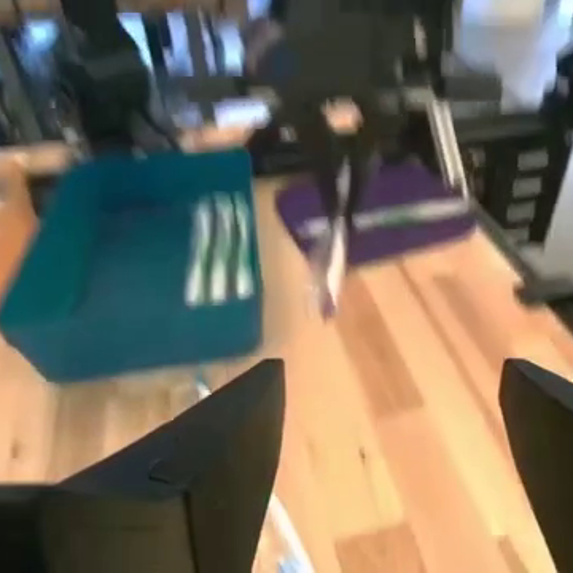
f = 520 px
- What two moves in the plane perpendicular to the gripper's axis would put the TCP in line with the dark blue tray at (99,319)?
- It's 0.185 m to the left and 0.081 m down in the gripper's frame.
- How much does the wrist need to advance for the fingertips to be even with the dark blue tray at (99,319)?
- 0.224 m.
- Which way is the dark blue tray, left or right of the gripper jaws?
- The dark blue tray? left.
